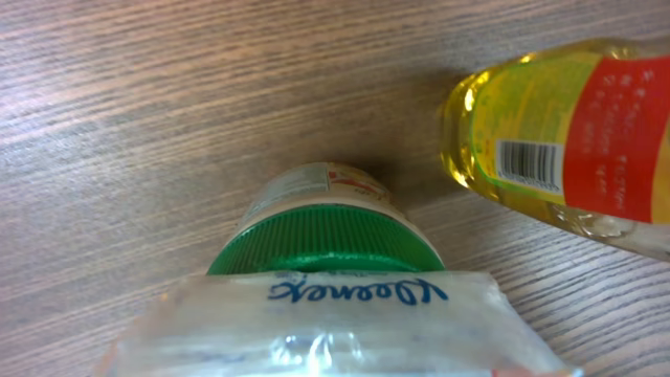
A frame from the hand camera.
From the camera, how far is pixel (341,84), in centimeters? About 16.0 centimeters
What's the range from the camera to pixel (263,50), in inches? About 6.0 inches
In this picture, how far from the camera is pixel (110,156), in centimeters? About 14.9 centimeters
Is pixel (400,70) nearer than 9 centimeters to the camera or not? No
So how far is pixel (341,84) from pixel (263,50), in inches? About 1.5 inches
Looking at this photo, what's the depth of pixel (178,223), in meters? About 0.160 meters
